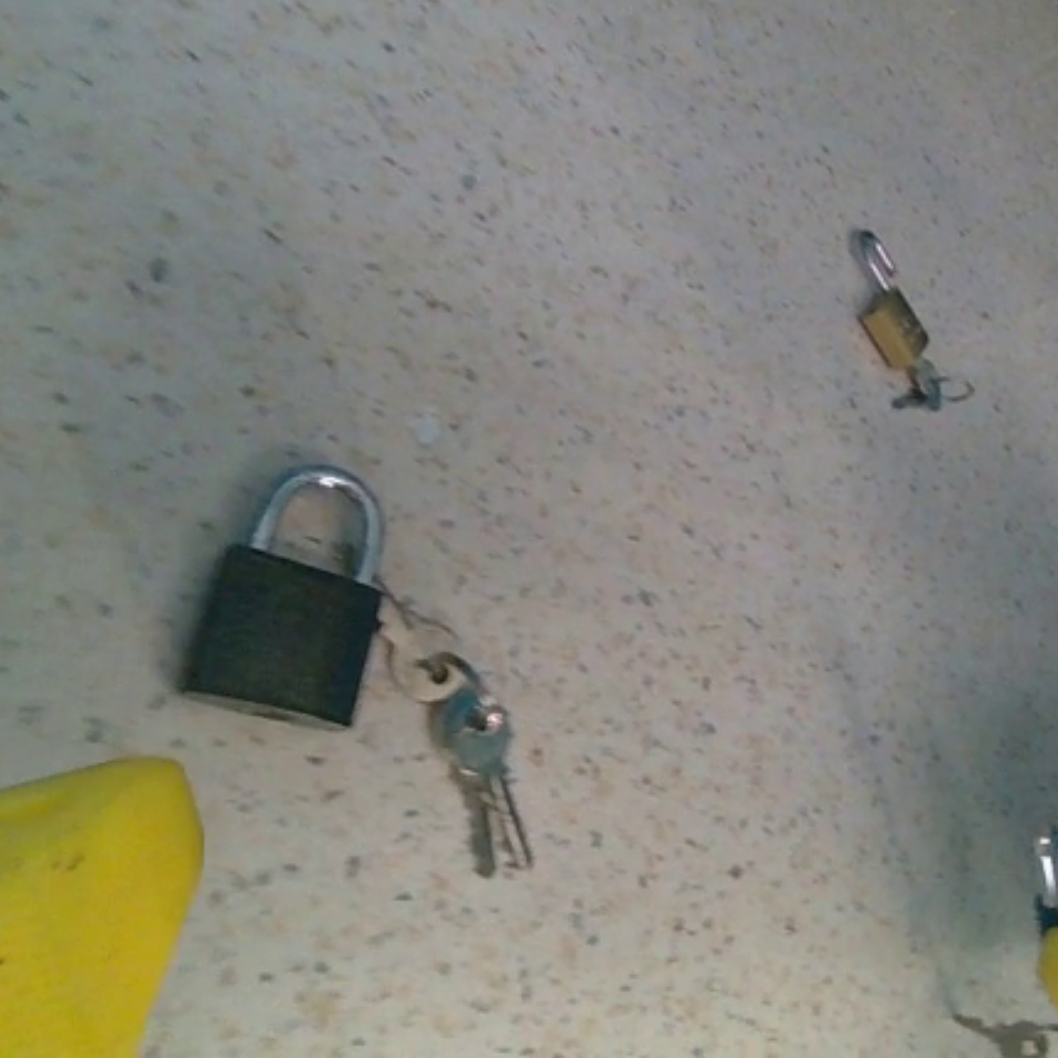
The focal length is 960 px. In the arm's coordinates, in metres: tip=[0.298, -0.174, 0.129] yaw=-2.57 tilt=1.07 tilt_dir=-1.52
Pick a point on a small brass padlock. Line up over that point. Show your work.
Small brass padlock: pixel (894, 330)
Going straight down, the gripper lands at: (241, 829)
Error right in the image ≈ 0.200 m
Error up in the image ≈ 0.177 m
Image right, in the arm's axes = (cos(yaw), sin(yaw)) = (cos(-2.57), sin(-2.57)) = (-0.841, -0.541)
Image up, in the arm's axes = (-sin(yaw), cos(yaw)) = (0.541, -0.841)
Move = error right × image right + error up × image up = 0.200 × (-0.841, -0.541) + 0.177 × (0.541, -0.841) = (-0.072, -0.257) m
Goal = tip + move = (0.298, -0.174) + (-0.072, -0.257) = (0.226, -0.431) m
Distance to move = √((-0.072)² + (-0.257)²) = 0.267 m
Lined up before moving (within 0.02 m)? 0.267 ≥ 0.02, so no
